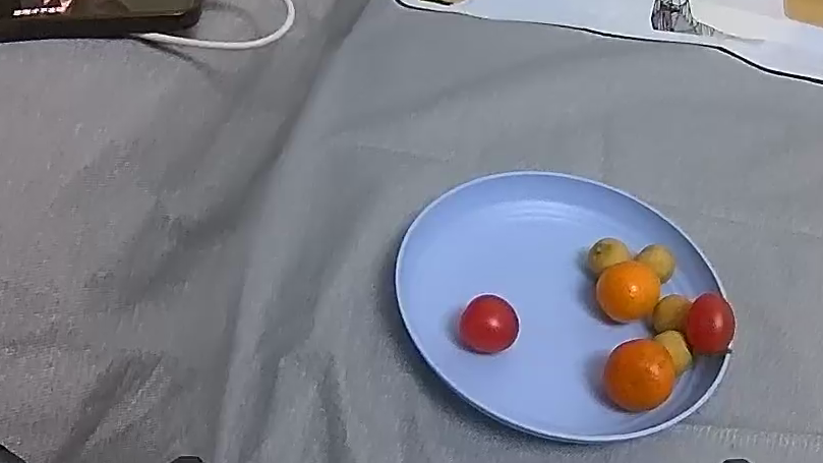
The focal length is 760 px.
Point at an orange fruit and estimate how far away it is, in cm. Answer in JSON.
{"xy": [639, 375], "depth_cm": 38.8}
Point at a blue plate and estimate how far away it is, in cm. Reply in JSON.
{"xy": [515, 238], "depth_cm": 47.4}
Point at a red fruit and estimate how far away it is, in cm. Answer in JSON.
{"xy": [486, 325], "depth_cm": 40.7}
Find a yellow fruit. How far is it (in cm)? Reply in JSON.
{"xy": [672, 311], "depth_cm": 42.9}
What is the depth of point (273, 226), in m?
0.457
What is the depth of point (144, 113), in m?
0.313
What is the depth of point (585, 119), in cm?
58.2
